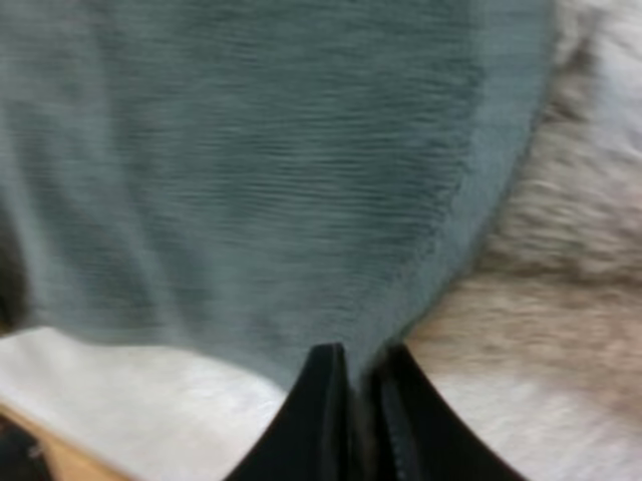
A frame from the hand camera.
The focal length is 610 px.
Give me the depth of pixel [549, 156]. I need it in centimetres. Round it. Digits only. 12
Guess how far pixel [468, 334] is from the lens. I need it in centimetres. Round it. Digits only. 14
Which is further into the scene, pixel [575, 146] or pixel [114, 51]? pixel [114, 51]
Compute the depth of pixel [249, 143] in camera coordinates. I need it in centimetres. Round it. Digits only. 15
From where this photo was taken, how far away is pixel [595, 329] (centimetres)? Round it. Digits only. 14
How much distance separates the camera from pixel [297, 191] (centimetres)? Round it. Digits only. 14
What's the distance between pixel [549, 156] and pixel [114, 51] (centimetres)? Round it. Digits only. 11
